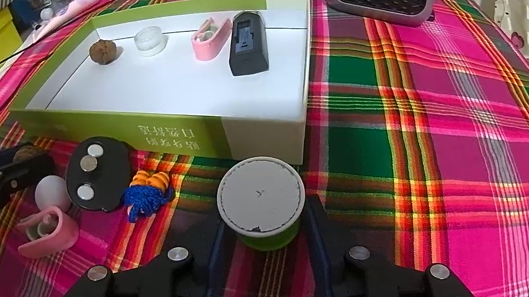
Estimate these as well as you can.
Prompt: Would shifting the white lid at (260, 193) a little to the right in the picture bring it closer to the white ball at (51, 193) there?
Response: no

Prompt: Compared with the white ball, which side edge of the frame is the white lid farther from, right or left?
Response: left

